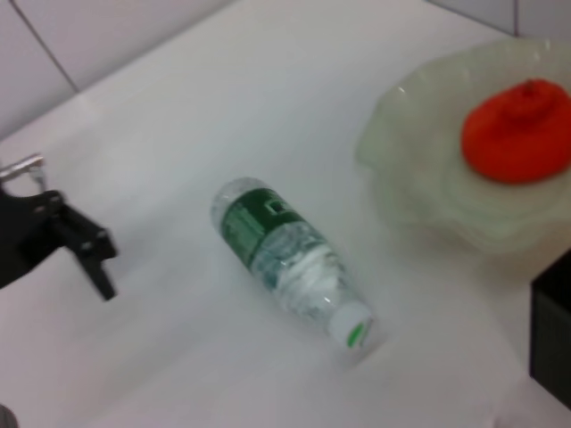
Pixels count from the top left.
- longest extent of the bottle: 18 cm
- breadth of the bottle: 6 cm
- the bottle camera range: 39 cm
